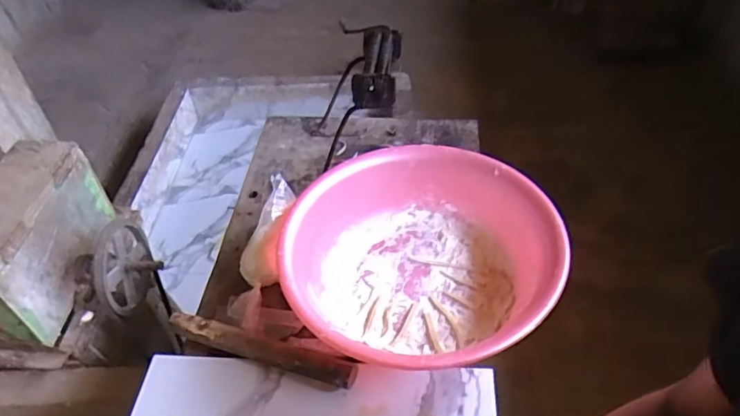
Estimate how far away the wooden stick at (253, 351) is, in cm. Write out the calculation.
Opposite edges: (168, 320), (355, 377)
Physical size ≈ 28.4 cm
Apparent size = sqrt((355 - 168)^2 + (377 - 320)^2) = 195 px
Focal length ≈ 540 px
Depth = focal length * physical size / apparent size = 540 * 28.4 / 195 = 78.6 cm
